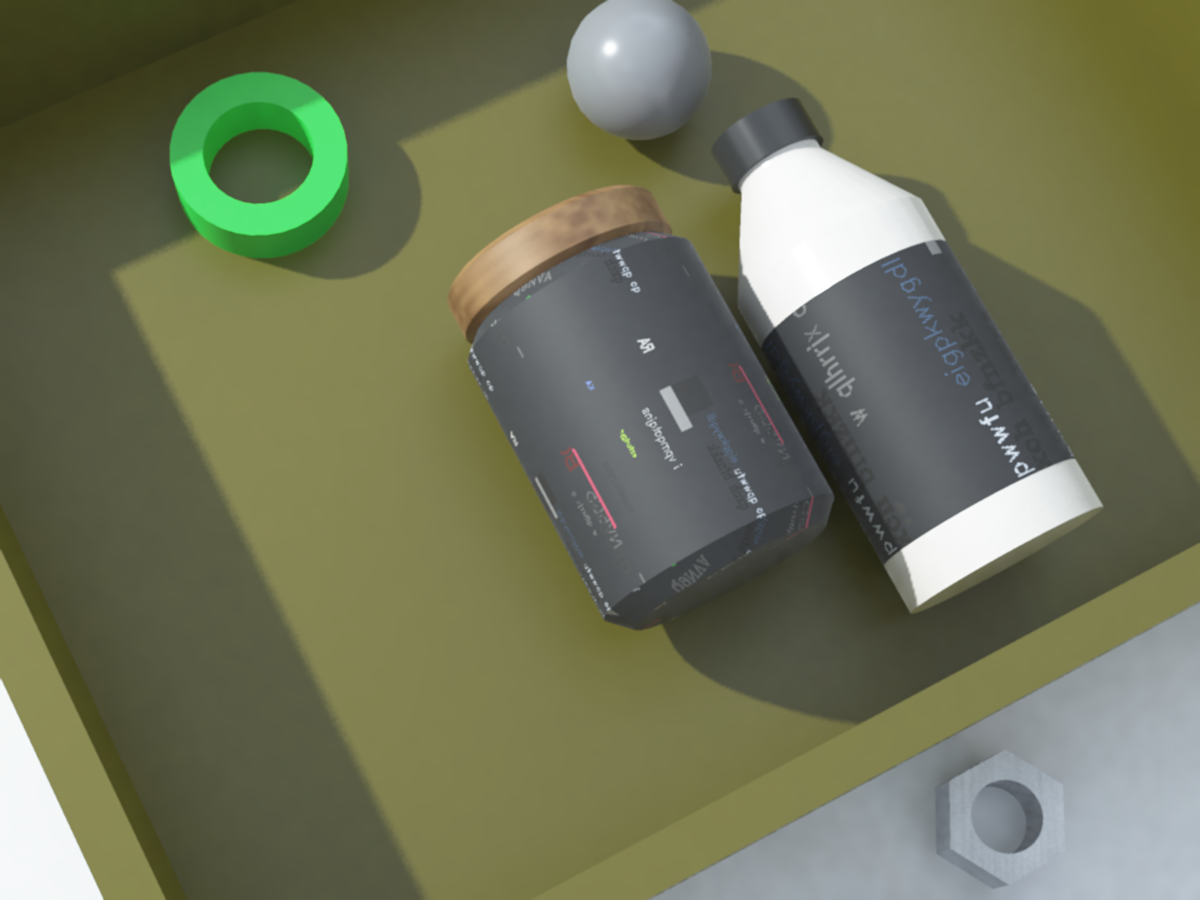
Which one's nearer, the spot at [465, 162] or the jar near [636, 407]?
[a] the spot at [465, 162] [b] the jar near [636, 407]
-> b
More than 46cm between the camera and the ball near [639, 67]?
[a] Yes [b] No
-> a
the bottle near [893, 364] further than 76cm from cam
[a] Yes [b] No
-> b
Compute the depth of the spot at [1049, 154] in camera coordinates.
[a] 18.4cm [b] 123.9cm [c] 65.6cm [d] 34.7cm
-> c
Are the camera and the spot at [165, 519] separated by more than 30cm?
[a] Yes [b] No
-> a
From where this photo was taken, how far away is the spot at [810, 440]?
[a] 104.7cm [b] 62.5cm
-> b
